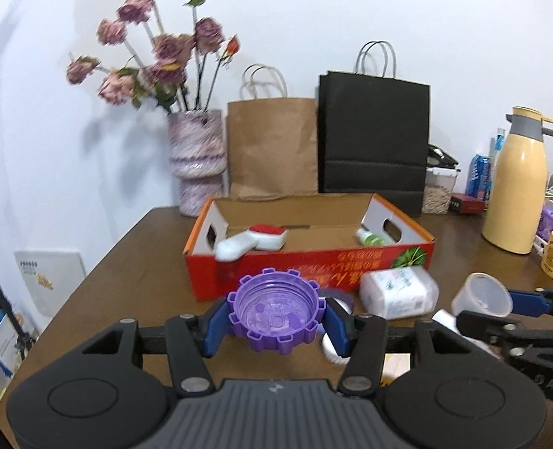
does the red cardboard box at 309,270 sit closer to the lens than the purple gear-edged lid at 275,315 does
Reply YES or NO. NO
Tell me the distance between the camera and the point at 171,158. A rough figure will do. 57 cm
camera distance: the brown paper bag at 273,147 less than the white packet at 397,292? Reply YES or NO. NO
